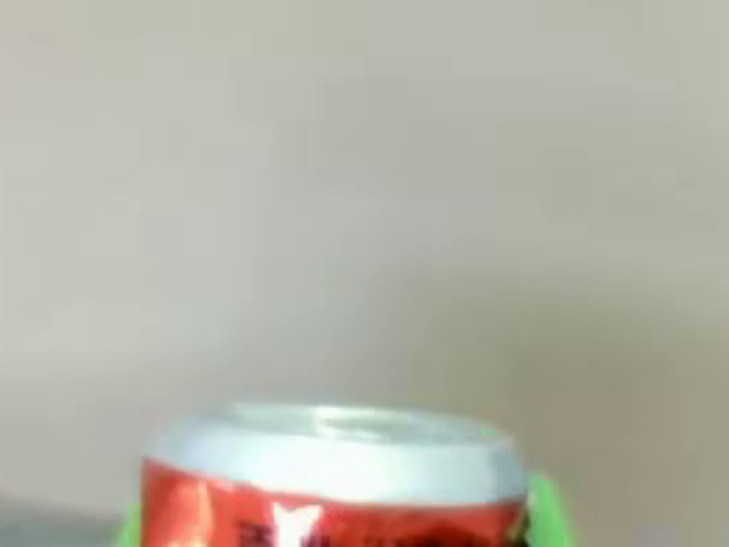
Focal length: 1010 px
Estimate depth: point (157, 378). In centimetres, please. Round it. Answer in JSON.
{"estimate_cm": 37}

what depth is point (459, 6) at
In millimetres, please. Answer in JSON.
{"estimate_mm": 361}

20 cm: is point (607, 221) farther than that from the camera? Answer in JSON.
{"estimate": true}

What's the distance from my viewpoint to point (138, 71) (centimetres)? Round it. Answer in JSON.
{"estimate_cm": 37}

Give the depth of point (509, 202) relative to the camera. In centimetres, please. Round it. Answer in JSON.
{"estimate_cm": 36}

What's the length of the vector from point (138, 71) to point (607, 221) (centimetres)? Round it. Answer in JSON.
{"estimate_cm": 18}

